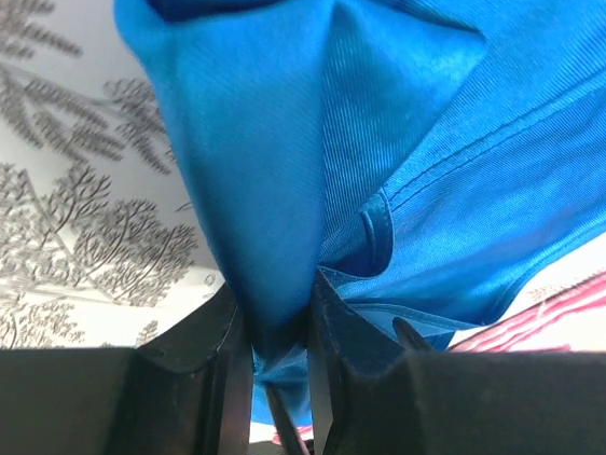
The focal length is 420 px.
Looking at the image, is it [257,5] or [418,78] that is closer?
[257,5]

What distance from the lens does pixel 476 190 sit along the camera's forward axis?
14.9cm

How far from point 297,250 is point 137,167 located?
0.044 metres

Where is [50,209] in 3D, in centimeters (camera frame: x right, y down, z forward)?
(-6.0, -0.4, 9.8)

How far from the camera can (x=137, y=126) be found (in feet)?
0.287

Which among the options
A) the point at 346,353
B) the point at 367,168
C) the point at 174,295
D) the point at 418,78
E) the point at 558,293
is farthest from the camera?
the point at 558,293

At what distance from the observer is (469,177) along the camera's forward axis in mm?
141

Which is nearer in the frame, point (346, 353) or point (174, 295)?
point (346, 353)

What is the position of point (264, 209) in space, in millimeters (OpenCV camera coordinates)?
(-9, -4, 99)

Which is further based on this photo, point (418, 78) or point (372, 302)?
point (372, 302)

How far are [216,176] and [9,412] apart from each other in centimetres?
6.7

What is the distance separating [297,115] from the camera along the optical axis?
0.287ft

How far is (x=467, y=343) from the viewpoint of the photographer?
0.339m

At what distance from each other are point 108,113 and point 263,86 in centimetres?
3.2

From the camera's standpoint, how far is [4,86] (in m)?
0.072

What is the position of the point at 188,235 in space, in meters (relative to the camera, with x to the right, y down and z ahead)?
(-0.034, 0.002, 0.123)

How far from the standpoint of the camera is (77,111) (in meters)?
0.080

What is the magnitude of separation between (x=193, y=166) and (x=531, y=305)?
314 millimetres

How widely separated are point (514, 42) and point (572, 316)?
0.300m

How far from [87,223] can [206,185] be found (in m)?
0.037

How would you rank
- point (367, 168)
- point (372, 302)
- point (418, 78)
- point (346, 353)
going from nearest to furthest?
point (346, 353) → point (418, 78) → point (367, 168) → point (372, 302)

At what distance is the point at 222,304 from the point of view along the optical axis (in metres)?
0.102

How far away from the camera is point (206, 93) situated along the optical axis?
79mm
